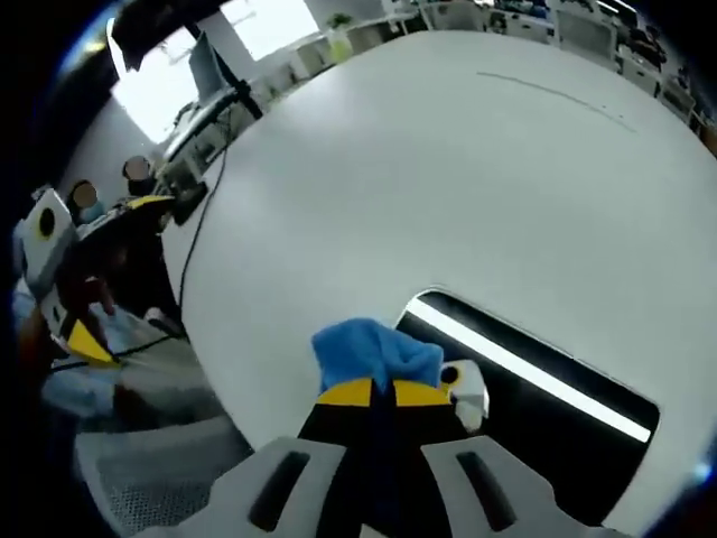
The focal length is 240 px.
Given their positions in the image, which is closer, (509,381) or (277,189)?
(509,381)

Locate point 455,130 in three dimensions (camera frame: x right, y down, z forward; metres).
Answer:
(0.095, -0.157, 0.213)

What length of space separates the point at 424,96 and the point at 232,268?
1.122 feet

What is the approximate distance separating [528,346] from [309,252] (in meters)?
0.18

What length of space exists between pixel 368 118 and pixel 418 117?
0.238ft

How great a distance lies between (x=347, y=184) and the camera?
0.22 meters

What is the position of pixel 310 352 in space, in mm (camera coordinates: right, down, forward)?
(-42, 57, 159)

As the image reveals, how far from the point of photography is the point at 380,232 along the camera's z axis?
0.603ft

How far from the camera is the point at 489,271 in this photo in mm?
144

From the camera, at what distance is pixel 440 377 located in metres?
0.12

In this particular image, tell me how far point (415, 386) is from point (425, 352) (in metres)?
0.02

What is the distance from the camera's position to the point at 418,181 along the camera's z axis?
19.5 cm

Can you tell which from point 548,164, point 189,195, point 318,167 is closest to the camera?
point 548,164

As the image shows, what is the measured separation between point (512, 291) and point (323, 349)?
12.2 centimetres

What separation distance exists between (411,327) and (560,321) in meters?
0.10

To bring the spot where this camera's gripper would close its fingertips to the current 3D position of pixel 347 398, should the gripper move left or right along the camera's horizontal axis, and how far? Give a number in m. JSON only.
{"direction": "left", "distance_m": 0.020}

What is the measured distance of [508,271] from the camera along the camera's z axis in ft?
0.46

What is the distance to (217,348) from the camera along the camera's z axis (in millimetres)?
191

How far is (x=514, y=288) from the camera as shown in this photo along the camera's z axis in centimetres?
13.3

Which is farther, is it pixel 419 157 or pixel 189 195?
pixel 189 195

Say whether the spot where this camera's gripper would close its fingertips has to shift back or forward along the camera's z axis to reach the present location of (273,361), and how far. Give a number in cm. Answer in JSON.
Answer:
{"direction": "forward", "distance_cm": 3.8}

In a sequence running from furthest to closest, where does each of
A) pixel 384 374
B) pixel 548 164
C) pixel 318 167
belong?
1. pixel 318 167
2. pixel 548 164
3. pixel 384 374

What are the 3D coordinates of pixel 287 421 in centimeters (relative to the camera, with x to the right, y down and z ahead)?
(-6.0, 10.9, 14.1)

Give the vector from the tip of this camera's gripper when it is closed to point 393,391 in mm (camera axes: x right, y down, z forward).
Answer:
(0, -2, -31)

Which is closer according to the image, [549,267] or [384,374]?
[384,374]

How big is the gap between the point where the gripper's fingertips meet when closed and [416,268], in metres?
0.07

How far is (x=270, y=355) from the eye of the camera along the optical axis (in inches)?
6.63
